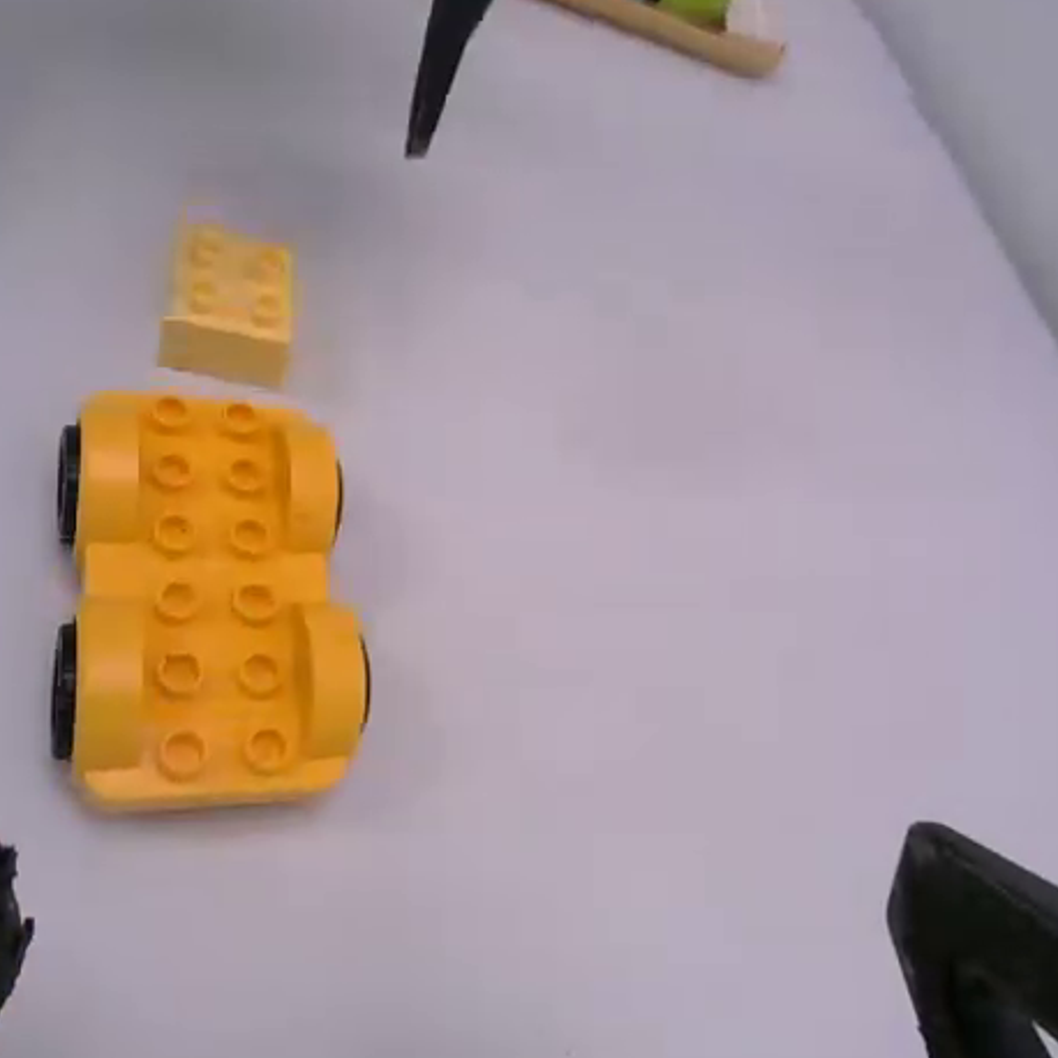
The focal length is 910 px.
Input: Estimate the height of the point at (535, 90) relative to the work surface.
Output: 0.0 centimetres
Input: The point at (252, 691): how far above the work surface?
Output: 2.6 centimetres
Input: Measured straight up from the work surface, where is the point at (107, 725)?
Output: 2.8 centimetres
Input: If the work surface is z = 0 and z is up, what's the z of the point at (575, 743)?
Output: 0.0 centimetres
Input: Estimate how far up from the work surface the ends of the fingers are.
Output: 10.7 centimetres
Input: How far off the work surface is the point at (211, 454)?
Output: 2.3 centimetres
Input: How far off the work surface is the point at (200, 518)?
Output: 2.3 centimetres
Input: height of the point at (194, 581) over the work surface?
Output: 2.3 centimetres
